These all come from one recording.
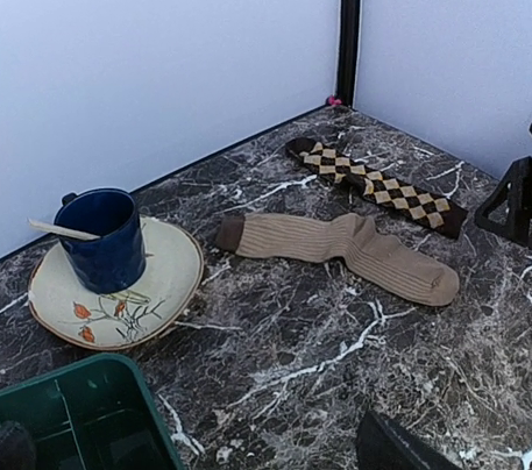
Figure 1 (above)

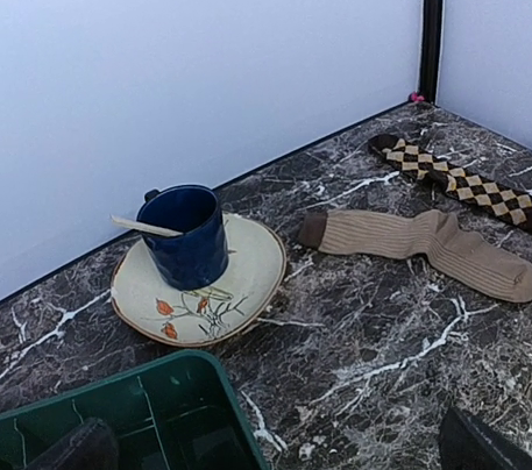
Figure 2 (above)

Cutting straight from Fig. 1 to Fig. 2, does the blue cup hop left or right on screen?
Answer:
right
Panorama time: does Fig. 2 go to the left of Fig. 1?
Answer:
yes
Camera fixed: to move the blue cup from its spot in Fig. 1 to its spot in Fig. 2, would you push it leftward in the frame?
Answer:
no
